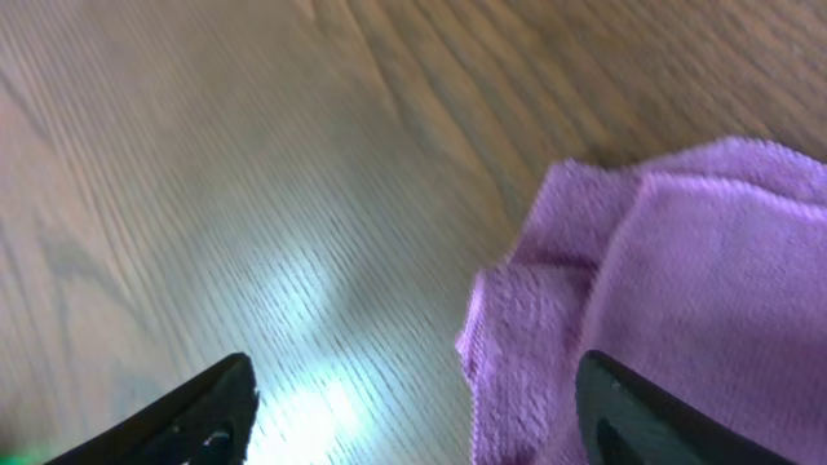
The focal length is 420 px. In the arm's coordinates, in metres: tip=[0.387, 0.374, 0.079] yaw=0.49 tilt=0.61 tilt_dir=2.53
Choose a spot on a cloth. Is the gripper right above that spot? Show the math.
Cloth: pixel (662, 270)
Spot straight below the gripper: (467, 339)
Gap right in the image: about 0.067 m
Gap up in the image: about 0.026 m
Image right, in the arm's axes = (cos(yaw), sin(yaw)) = (cos(0.49), sin(0.49)) = (0.882, 0.471)
Image up, in the arm's axes = (-sin(yaw), cos(yaw)) = (-0.471, 0.882)
Move = gap right * image right + gap up * image up = 0.067 * (0.882, 0.471) + 0.026 * (-0.471, 0.882) = (0.047, 0.054) m
Target = tip + move = (0.387, 0.374) + (0.047, 0.054) = (0.434, 0.428) m
Distance to move = sqrt(0.047^2 + 0.054^2) = 0.072 m
Lined up (within 0.02 m)? 0.072 >= 0.02, so no
